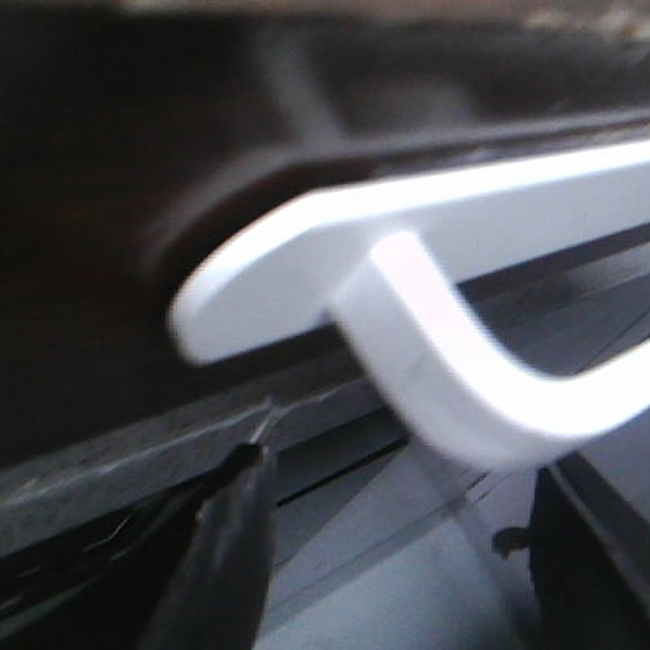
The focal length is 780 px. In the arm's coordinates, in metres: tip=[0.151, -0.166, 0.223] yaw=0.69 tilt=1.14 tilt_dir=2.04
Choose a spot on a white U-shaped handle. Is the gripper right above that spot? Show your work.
White U-shaped handle: pixel (538, 408)
Where the gripper would land: (409, 501)
Error right in the image ≈ -0.002 m
Error up in the image ≈ -0.004 m
Image right, in the arm's axes = (cos(yaw), sin(yaw)) = (cos(0.69), sin(0.69)) = (0.771, 0.637)
Image up, in the arm's axes = (-sin(yaw), cos(yaw)) = (-0.637, 0.771)
Move = error right · image right + error up · image up = -0.002 · (0.771, 0.637) + (-0.004) · (-0.637, 0.771) = (0.001, -0.004) m
Goal = tip + move = (0.151, -0.166) + (0.001, -0.004) = (0.152, -0.170) m
Distance to move = √(0.001² + (-0.004)²) = 0.004 m
Lined up (within 0.02 m)? 0.004 < 0.02, so yes
